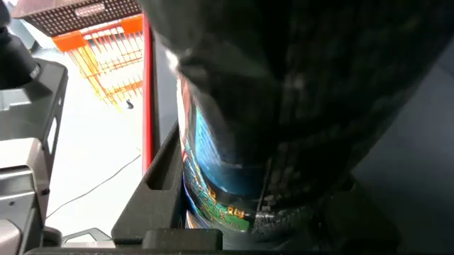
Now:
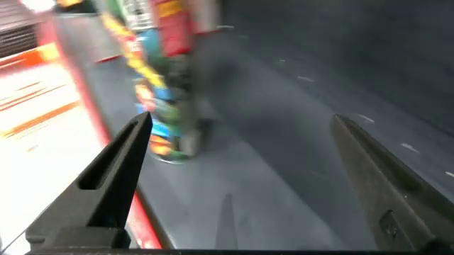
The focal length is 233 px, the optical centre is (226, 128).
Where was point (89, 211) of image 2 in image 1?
on the gripper
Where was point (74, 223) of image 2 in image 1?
on the gripper
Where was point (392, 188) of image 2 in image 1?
on the gripper
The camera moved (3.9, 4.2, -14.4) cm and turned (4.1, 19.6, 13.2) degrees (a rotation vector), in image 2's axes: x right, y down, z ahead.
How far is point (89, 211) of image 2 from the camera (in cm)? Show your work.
Match in image 1: it moves with the camera, so can't triangulate
Depth by eye ≈ 6.7 cm
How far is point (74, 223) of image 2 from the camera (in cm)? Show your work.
Match in image 1: it moves with the camera, so can't triangulate
Depth by eye ≈ 6.3 cm
